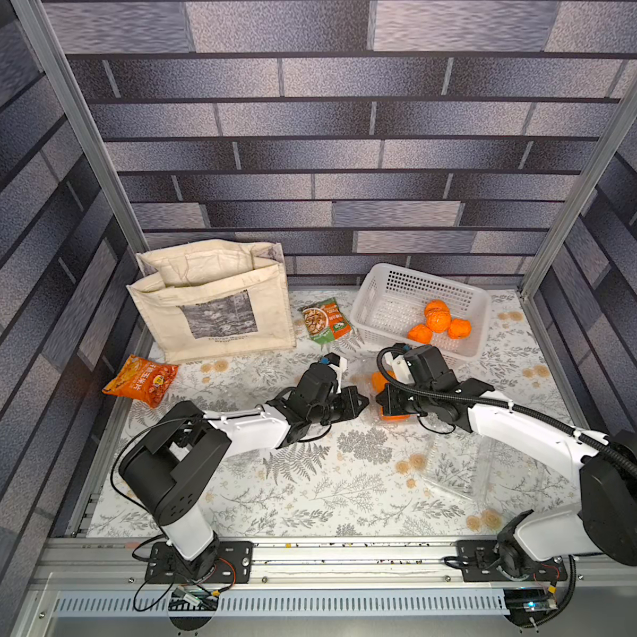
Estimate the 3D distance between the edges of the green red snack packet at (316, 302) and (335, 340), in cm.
13.4
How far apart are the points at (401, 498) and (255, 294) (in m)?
0.567
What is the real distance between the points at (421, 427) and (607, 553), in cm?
34.0
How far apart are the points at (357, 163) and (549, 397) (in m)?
0.773
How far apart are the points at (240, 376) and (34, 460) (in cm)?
45.8
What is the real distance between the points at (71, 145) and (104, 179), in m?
0.104
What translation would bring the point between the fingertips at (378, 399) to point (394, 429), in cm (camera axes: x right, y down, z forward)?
4.8, 8.4, 6.4
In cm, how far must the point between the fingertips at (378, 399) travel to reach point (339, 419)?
11.7
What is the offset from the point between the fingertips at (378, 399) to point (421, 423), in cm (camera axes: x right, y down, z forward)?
6.9, 2.5, -11.4
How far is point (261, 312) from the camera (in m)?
0.979
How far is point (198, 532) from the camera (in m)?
0.614
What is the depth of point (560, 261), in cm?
112.2
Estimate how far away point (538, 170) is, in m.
0.973
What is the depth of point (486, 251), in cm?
118.0
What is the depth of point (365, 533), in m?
0.790
